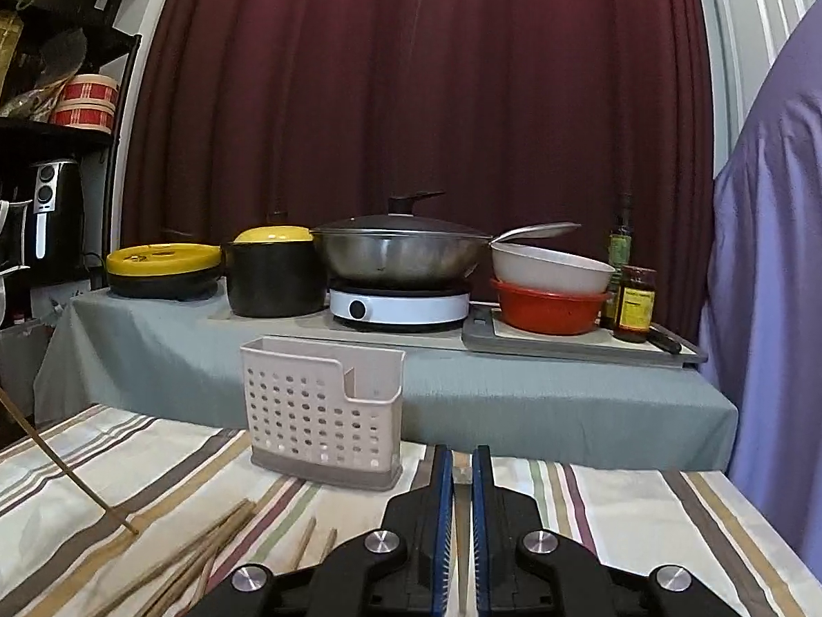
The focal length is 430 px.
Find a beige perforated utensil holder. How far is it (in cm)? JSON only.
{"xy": [322, 420], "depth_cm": 43.6}
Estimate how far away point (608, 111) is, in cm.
93.6
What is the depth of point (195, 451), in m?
0.467
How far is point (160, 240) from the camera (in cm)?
107.3
